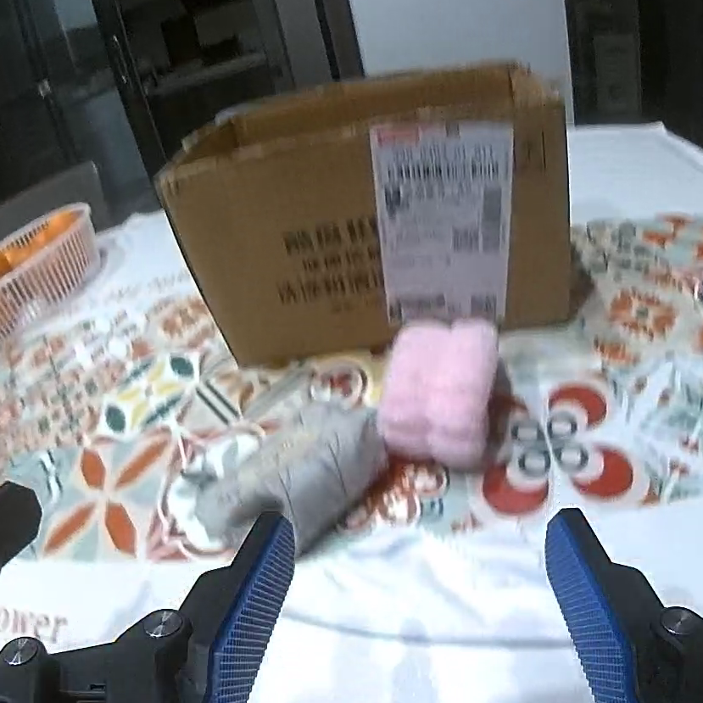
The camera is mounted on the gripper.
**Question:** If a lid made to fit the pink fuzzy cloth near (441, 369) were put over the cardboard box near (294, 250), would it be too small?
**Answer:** yes

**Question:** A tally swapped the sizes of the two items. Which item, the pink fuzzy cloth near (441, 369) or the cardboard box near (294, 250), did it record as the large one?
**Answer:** the pink fuzzy cloth

